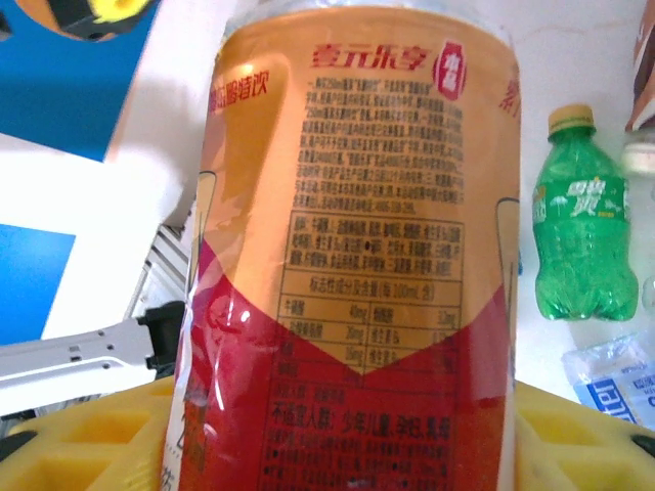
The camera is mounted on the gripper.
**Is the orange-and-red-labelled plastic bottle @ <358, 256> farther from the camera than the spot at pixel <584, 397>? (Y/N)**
N.

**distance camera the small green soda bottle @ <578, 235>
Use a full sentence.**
In camera coordinates, the small green soda bottle @ <578, 235> has a depth of 0.271 meters.

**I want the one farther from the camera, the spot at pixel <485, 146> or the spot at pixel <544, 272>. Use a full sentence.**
Comparing the spot at pixel <544, 272> and the spot at pixel <485, 146>, the more distant object is the spot at pixel <544, 272>.

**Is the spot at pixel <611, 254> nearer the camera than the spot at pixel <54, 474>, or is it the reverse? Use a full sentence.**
Between the spot at pixel <611, 254> and the spot at pixel <54, 474>, the one that comes first in depth is the spot at pixel <54, 474>.

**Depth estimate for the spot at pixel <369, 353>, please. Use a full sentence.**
By my estimate, the spot at pixel <369, 353> is 0.054 meters from the camera.

